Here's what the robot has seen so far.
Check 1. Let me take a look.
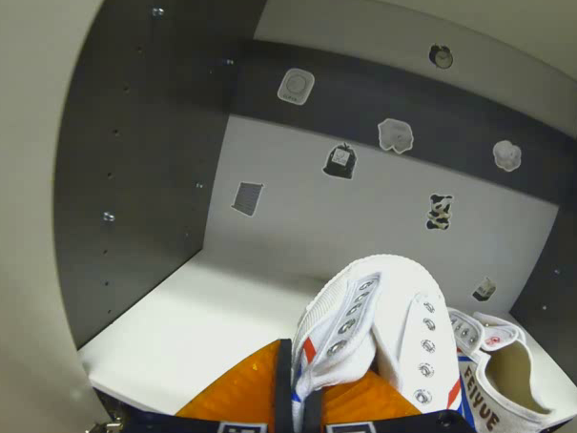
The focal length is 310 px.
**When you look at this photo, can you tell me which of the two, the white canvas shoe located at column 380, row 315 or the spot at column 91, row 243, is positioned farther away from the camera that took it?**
the spot at column 91, row 243

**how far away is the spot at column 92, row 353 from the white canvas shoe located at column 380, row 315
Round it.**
22 cm

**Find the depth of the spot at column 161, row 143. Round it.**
24 cm

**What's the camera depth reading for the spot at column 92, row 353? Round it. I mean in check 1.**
18 cm

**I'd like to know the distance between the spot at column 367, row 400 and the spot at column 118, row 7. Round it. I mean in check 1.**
24 cm

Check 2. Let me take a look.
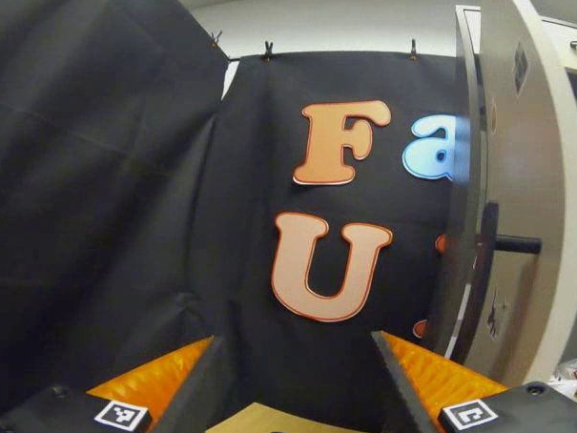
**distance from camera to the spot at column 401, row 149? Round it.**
71 cm

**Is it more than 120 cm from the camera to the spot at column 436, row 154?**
no

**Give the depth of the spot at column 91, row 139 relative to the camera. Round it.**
53 cm

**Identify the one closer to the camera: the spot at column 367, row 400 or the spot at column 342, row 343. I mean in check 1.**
the spot at column 367, row 400

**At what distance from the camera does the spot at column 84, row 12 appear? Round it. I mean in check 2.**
39 cm

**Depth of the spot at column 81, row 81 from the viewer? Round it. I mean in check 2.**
46 cm

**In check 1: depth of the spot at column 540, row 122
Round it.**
32 cm

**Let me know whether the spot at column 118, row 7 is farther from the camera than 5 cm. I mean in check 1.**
yes

